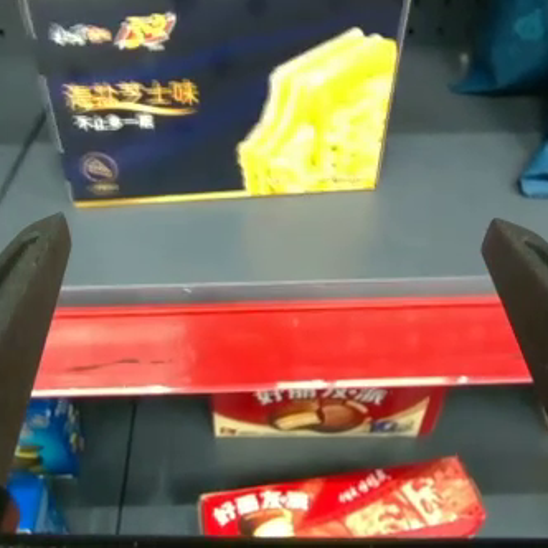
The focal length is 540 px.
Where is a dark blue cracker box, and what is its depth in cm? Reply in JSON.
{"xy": [220, 68], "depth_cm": 23.6}
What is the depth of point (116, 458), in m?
0.598
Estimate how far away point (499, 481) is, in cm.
57.4
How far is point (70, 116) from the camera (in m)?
0.244
